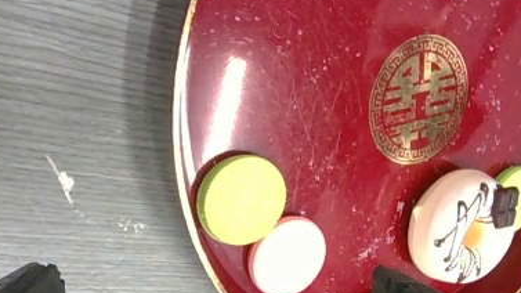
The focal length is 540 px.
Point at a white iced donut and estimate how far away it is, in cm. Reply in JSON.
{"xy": [455, 242], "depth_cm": 29.9}
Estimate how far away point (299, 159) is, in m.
0.272
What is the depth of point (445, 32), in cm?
28.6
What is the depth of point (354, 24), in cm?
26.1
